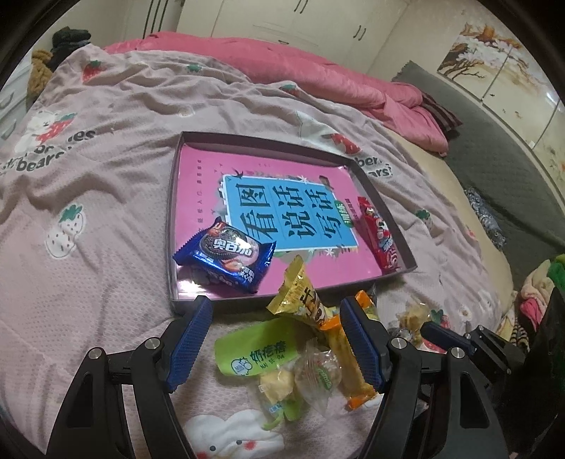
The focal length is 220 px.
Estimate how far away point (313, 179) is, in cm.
33.3
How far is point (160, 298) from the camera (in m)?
0.156
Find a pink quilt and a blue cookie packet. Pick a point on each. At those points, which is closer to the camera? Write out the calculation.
Pink quilt: pixel (267, 63), depth ≈ 51.1 cm
Blue cookie packet: pixel (232, 257), depth ≈ 17.8 cm
Comparison: 17.8 < 51.1
Closer: blue cookie packet
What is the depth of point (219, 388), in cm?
13.8
